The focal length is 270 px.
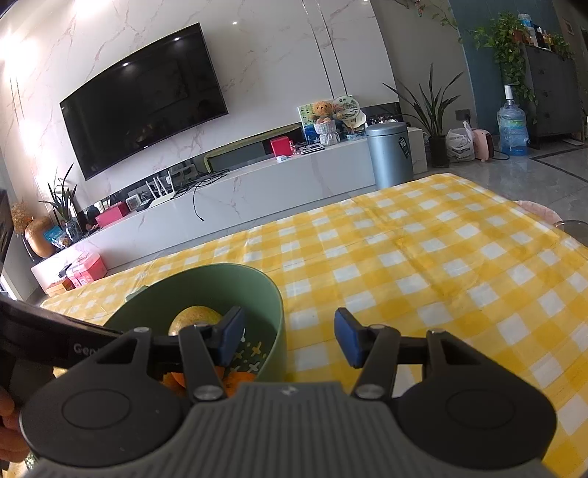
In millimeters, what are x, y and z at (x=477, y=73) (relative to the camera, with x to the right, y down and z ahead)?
(1583, -1464, 1553)

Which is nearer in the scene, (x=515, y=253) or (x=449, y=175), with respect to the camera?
(x=515, y=253)

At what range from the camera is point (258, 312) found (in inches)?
10.08

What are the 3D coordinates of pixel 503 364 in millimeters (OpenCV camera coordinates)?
(174, 95, 158)

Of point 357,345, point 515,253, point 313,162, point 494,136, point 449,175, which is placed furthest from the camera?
point 494,136

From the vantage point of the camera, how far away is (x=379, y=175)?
1.51m

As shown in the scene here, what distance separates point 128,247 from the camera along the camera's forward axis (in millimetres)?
1738

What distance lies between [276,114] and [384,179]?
2.740ft

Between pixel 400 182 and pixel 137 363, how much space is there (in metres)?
1.60

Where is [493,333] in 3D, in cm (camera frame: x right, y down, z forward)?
(18.1, 7.6, 18.6)

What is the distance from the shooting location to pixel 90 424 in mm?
36

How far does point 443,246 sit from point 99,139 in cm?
211.3

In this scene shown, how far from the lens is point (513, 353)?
0.16 m

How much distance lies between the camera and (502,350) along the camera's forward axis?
168 mm

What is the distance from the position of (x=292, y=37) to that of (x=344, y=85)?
496 mm

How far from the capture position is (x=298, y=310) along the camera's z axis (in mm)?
301

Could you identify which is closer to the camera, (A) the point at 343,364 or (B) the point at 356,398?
(B) the point at 356,398

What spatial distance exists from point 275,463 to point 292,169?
167.4 cm

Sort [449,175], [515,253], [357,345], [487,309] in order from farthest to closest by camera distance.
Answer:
[449,175], [515,253], [487,309], [357,345]

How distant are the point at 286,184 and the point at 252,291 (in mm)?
1477

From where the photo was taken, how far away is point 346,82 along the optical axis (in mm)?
1624

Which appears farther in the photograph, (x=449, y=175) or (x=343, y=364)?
(x=449, y=175)

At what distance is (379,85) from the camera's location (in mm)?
1638
